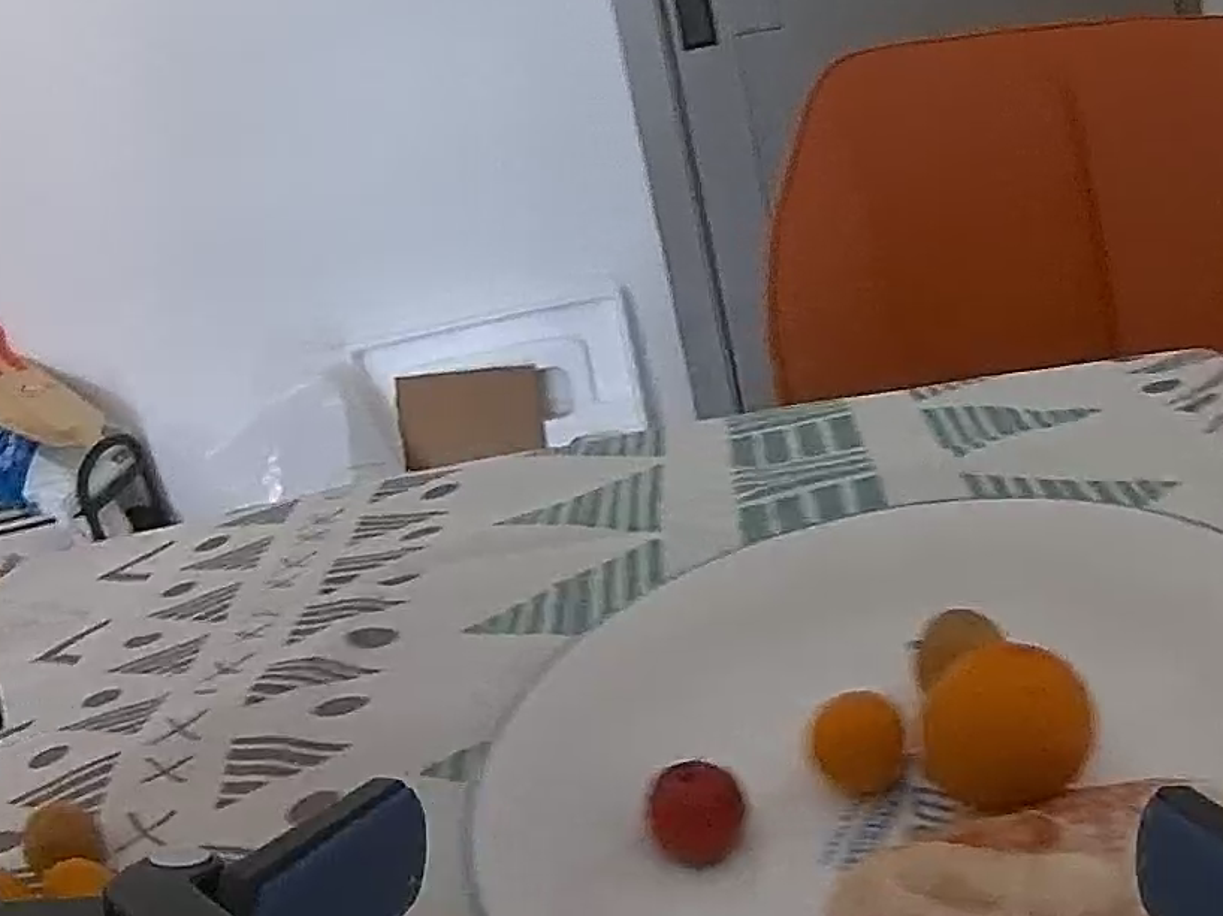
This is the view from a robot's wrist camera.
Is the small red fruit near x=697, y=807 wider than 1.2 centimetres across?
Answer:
Yes.
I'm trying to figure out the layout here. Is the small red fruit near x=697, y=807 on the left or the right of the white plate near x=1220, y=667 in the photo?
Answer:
Left.
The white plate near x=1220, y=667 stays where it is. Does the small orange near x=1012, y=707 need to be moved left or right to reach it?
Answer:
Right.
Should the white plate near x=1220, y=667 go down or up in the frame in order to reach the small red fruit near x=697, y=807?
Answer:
Down.
